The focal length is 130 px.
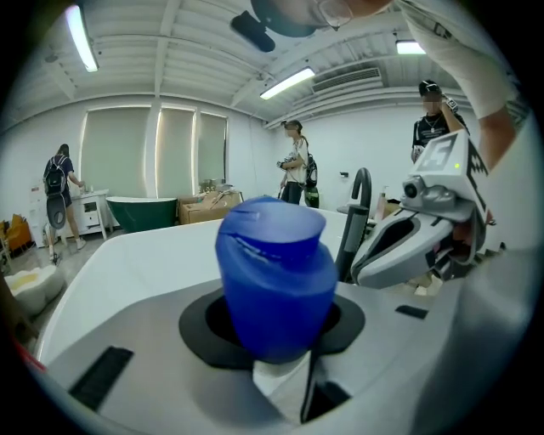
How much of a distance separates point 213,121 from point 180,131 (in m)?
0.90

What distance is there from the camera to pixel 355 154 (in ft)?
7.61

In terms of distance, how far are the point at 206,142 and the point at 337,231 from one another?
3.44 meters

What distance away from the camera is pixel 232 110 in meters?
2.92

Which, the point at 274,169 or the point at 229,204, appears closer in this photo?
the point at 229,204

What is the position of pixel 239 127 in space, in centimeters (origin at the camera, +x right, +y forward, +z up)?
(-91.2, 317.6, 250.0)

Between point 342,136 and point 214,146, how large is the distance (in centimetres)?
312.9

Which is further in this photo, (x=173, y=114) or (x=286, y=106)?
(x=286, y=106)

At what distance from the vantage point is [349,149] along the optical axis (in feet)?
7.84

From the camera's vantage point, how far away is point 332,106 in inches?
83.51

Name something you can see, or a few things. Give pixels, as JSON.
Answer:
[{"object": "blue cap", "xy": [274, 254]}]

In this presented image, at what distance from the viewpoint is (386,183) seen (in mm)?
1982

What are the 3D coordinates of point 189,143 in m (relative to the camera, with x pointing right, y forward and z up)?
(-1.948, 2.542, 1.725)

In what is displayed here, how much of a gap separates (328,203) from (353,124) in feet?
6.32

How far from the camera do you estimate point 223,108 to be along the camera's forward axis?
2.75 metres

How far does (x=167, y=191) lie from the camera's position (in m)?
2.46

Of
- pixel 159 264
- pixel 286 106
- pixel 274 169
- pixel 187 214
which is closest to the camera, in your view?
pixel 159 264

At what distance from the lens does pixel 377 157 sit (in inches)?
78.92
